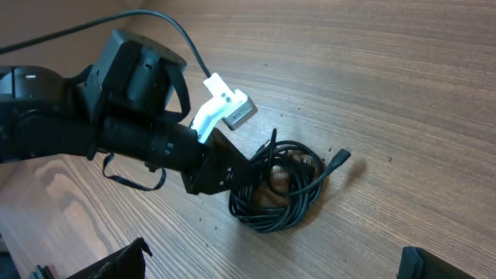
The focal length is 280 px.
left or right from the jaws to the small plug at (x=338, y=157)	right
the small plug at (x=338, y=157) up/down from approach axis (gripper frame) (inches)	down by 3.0
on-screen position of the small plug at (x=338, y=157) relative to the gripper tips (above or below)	above
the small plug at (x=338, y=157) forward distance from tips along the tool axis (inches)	9.7
